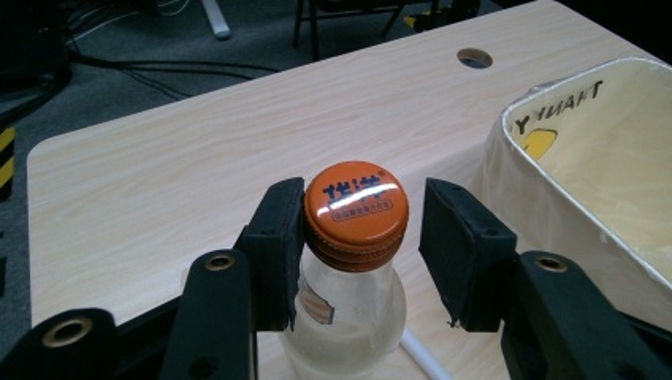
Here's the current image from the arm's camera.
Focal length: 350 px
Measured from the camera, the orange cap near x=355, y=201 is 4 inches away.
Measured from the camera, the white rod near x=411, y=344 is 10 inches away.
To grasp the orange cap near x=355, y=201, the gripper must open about 1 inch.
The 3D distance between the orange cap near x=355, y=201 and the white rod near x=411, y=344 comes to 8 inches.
